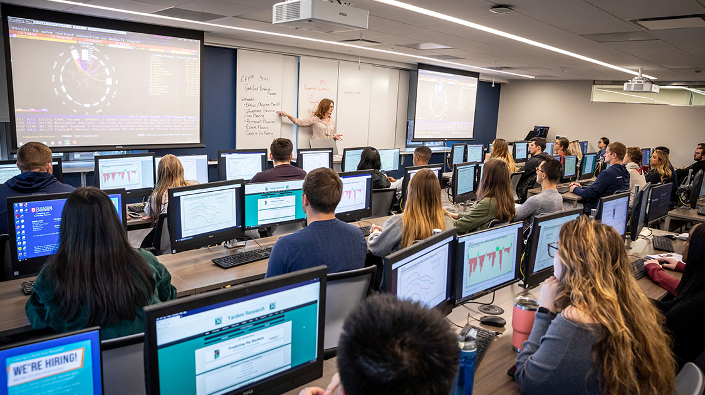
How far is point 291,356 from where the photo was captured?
57.5 inches

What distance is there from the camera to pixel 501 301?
2.61 meters

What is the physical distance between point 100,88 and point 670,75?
10024 millimetres

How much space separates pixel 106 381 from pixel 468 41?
6101 millimetres

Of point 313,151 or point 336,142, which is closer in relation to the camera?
point 313,151

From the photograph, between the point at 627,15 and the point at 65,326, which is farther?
the point at 627,15

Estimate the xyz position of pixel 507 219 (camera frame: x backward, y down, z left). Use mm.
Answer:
(-3719, 163, -1167)

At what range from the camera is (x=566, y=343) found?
5.00 ft

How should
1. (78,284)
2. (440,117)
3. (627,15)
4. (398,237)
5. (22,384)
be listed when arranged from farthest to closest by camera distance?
1. (440,117)
2. (627,15)
3. (398,237)
4. (78,284)
5. (22,384)

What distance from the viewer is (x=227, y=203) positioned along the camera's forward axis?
3.18 meters

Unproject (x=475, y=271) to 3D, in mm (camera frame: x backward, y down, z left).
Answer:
(-2223, 335, -556)

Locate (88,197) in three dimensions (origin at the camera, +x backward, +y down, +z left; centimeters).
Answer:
(-181, 0, 98)

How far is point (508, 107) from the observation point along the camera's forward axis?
13.8 metres

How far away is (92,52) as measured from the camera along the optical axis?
19.5ft

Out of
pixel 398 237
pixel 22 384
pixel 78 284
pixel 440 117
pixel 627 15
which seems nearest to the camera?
pixel 22 384

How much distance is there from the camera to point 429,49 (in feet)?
25.1

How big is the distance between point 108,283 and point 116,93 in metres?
5.27

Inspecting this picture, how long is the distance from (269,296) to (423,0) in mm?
3616

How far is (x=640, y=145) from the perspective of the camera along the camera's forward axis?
11.8 meters

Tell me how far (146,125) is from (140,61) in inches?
33.2

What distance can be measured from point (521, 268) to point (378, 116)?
7858 mm

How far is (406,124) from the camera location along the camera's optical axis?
429 inches

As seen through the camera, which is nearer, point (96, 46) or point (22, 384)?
point (22, 384)
